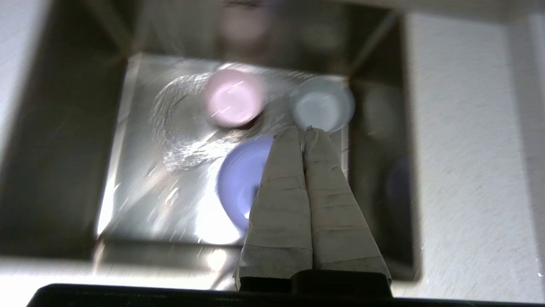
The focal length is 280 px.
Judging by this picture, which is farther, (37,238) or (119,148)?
(119,148)

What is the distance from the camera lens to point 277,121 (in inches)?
23.46

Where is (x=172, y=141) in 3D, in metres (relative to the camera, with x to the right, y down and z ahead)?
(-0.211, -0.027, 0.568)

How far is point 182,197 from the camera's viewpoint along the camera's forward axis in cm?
53.4

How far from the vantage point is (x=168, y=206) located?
1.728ft

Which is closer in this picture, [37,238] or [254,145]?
[37,238]

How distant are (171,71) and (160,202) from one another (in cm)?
28.9

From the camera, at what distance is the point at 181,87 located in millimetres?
606

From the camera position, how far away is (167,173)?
548 millimetres

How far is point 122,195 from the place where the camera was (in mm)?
527

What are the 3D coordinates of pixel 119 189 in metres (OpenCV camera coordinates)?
(-0.302, 0.068, 0.530)

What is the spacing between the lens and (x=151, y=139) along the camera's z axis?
1.862 feet

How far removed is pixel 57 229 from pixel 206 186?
0.239 meters

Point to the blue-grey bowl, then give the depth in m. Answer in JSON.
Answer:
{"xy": [323, 105], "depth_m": 0.599}

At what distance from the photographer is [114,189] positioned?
1.734 ft

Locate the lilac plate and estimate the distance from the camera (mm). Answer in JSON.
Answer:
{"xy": [241, 183], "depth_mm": 538}

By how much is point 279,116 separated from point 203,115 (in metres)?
0.165

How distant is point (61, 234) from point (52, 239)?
0.071ft
